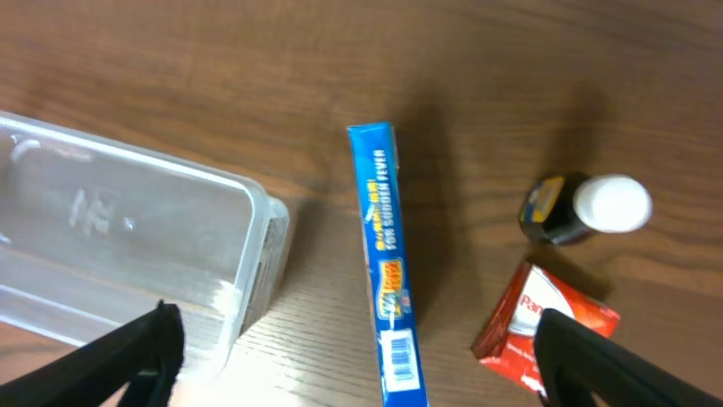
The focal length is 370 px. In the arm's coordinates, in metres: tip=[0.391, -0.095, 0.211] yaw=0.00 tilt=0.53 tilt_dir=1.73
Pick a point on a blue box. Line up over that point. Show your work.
Blue box: at (382, 260)
Spot straight below the gripper: (377, 282)
Error right in the image ≈ 0.003 m
Error up in the image ≈ 0.012 m
Image right, in the arm's axes = (cos(yaw), sin(yaw)) = (cos(0.00), sin(0.00)) = (1.000, 0.000)
Image up, in the arm's axes = (-sin(yaw), cos(yaw)) = (0.000, 1.000)
Move = error right × image right + error up × image up = 0.003 × (1.000, 0.000) + 0.012 × (0.000, 1.000) = (0.003, 0.012) m
Target = tip + move = (0.391, -0.095) + (0.003, 0.012) = (0.394, -0.083) m
Distance to move = √(0.003² + 0.012²) = 0.012 m
Already lined up (within 0.02 m)? 0.012 < 0.02, so yes
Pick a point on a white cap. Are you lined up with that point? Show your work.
White cap: at (589, 208)
Spot straight below the gripper: (377, 282)
Error right in the image ≈ 0.118 m
Error up in the image ≈ 0.043 m
Image right, in the arm's axes = (cos(yaw), sin(yaw)) = (cos(0.00), sin(0.00)) = (1.000, 0.000)
Image up, in the arm's axes = (-sin(yaw), cos(yaw)) = (0.000, 1.000)
Move = error right × image right + error up × image up = 0.118 × (1.000, 0.000) + 0.043 × (0.000, 1.000) = (0.118, 0.043) m
Target = tip + move = (0.391, -0.095) + (0.118, 0.043) = (0.509, -0.052) m
Distance to move = √(0.118² + 0.043²) = 0.126 m
Lined up (within 0.02 m)? 0.126 ≥ 0.02, so no
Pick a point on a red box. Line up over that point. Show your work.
Red box: at (516, 349)
Spot straight below the gripper: (377, 282)
Error right in the image ≈ 0.099 m
Error up in the image ≈ -0.055 m
Image right, in the arm's axes = (cos(yaw), sin(yaw)) = (cos(0.00), sin(0.00)) = (1.000, 0.000)
Image up, in the arm's axes = (-sin(yaw), cos(yaw)) = (0.000, 1.000)
Move = error right × image right + error up × image up = 0.099 × (1.000, 0.000) + (-0.055) × (0.000, 1.000) = (0.099, -0.055) m
Target = tip + move = (0.391, -0.095) + (0.099, -0.055) = (0.490, -0.150) m
Distance to move = √(0.099² + (-0.055)²) = 0.113 m
Already lined up (within 0.02 m)? 0.113 ≥ 0.02, so no
